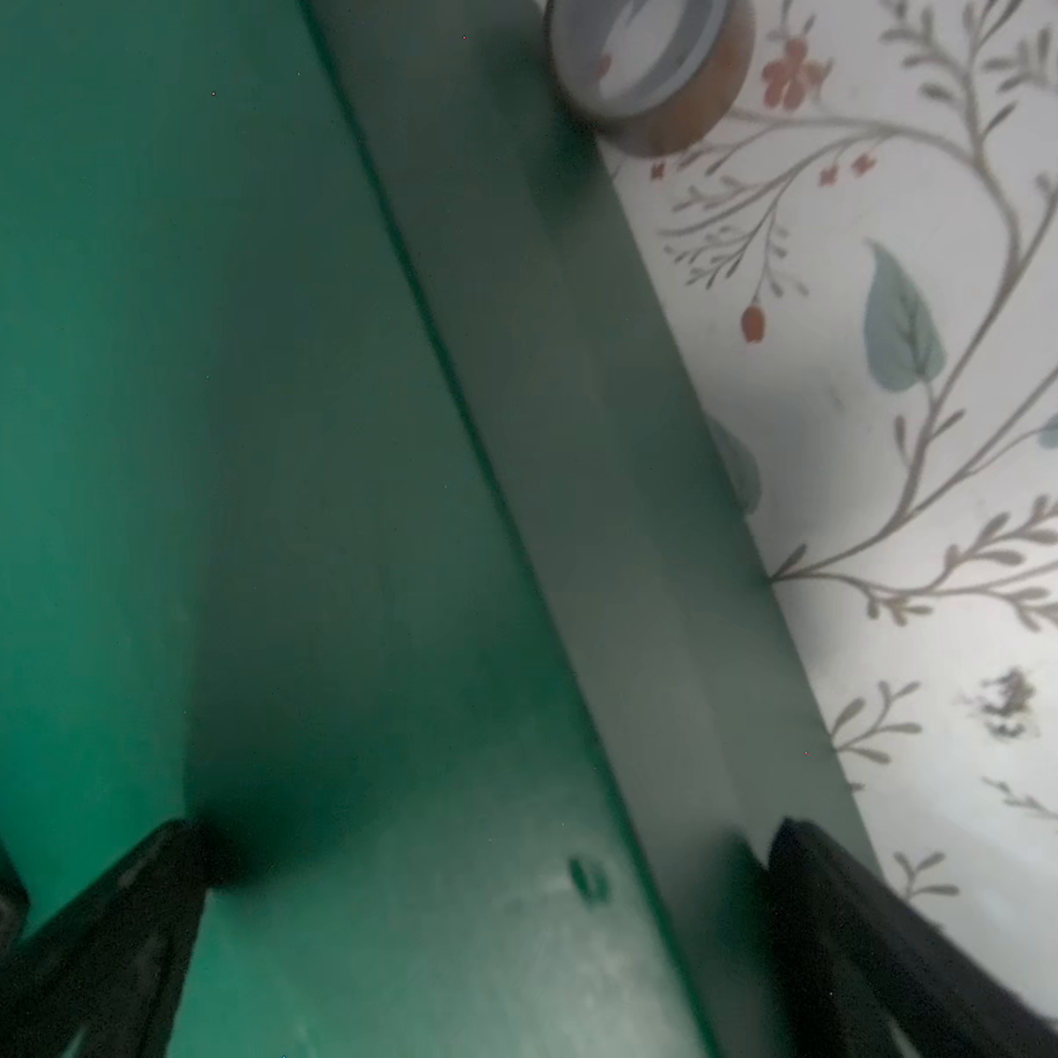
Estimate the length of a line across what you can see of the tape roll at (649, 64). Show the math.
True span ≈ 4.5 cm
Edge pixels: (554, 78), (745, 78)
Span in pixels = 745 − 554 = 191 px
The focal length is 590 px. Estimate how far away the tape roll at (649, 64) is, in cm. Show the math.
Distance from the camera = focal length × true span ÷ span in pixels = 590 × 4.5 ÷ 191 = 13.9 cm
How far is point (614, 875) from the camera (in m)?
0.07
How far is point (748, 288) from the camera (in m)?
0.15
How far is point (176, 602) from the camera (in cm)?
9.4
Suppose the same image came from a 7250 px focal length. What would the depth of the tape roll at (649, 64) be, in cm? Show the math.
Distance from the camera = focal length × true span ÷ span in pixels = 7250 × 4.5 ÷ 191 = 170.8 cm
